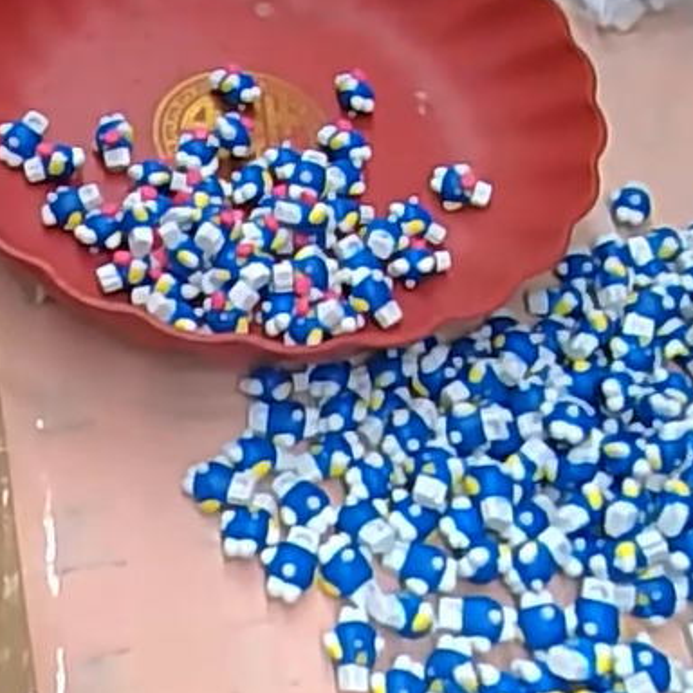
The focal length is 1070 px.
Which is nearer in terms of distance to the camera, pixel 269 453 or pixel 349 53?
pixel 269 453

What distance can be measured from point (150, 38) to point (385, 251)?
14.3cm

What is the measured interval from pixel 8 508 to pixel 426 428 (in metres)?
0.131

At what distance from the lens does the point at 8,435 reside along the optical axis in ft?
1.080

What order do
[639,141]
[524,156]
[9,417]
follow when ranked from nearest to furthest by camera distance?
[9,417], [524,156], [639,141]

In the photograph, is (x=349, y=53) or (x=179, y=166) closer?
(x=179, y=166)

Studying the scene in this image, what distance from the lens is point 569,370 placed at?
1.224ft

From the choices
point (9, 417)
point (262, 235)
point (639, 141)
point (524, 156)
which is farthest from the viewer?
point (639, 141)

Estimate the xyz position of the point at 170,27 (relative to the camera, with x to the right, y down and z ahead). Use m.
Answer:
(-0.077, -0.139, 0.451)

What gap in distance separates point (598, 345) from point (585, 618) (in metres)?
0.090

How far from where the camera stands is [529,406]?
0.361 metres

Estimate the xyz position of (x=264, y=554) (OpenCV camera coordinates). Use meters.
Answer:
(-0.025, 0.060, 0.321)

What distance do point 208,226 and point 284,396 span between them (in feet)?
0.203

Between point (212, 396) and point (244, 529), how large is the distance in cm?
5.2

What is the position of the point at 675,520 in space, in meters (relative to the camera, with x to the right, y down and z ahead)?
(0.098, 0.051, 0.347)

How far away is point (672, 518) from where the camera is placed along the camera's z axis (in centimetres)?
34.6

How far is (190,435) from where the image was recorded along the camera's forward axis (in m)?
0.344

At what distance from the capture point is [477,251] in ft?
1.316

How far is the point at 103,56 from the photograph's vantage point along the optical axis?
422 millimetres

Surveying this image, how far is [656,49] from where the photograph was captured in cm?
51.2

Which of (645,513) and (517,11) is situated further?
(517,11)

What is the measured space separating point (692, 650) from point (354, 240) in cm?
16.5

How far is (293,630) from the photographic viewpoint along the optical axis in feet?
1.048
